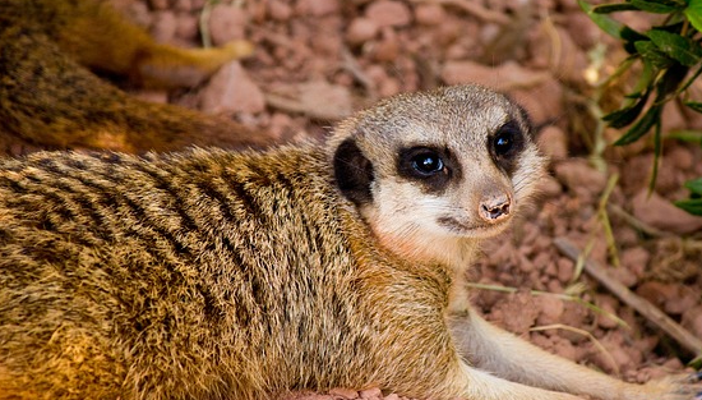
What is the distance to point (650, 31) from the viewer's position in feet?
10.2

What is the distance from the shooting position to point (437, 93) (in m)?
3.13

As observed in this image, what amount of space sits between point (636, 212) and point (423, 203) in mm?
1715

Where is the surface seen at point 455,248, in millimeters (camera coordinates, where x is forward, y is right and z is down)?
(3107, 338, 158)

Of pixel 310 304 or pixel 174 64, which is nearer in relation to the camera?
pixel 310 304

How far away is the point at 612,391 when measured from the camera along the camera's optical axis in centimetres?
335

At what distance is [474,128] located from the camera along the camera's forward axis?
2.94m

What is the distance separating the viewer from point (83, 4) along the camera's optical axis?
416cm

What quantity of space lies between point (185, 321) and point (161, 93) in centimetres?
181

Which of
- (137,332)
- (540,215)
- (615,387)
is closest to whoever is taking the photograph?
(137,332)

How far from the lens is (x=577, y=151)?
14.8 ft

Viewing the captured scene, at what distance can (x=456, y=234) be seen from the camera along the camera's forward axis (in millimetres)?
2863

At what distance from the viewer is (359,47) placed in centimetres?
468

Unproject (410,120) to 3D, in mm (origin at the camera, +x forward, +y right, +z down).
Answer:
(2987, 186, -247)

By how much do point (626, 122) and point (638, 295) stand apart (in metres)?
0.81

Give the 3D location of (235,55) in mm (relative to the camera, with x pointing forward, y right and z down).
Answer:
(4425, -532, -665)

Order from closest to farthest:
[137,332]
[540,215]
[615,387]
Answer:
[137,332]
[615,387]
[540,215]

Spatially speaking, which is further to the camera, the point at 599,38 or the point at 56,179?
the point at 599,38

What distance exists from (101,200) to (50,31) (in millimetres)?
1476

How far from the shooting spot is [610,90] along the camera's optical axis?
177 inches

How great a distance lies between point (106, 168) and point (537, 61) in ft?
8.16

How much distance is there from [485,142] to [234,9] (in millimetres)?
2067

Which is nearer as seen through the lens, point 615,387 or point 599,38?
point 615,387
